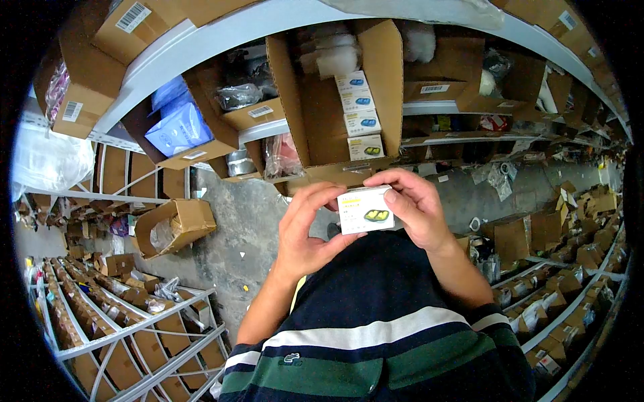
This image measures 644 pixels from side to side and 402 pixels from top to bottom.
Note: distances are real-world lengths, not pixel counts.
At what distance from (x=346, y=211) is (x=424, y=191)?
0.307ft

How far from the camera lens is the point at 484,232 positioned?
115.4cm

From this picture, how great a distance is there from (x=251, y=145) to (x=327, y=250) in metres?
0.408

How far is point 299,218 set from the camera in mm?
222

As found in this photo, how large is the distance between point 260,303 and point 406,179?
0.288 metres

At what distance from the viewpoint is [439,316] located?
0.195 meters

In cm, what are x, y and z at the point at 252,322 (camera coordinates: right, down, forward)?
(-12.7, 21.9, 29.4)

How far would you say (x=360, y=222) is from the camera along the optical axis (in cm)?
23.4

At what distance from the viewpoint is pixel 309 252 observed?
237mm

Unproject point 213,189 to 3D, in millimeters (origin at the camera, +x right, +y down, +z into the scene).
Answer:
(-903, -61, 1493)

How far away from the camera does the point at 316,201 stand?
218 millimetres

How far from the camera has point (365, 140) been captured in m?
0.361

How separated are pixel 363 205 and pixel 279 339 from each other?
227 millimetres

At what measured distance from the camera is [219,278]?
148.6cm

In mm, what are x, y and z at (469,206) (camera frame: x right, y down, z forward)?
(1088, 68, 1290)

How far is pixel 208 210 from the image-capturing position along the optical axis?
1.369 meters

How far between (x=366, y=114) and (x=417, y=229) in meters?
0.253
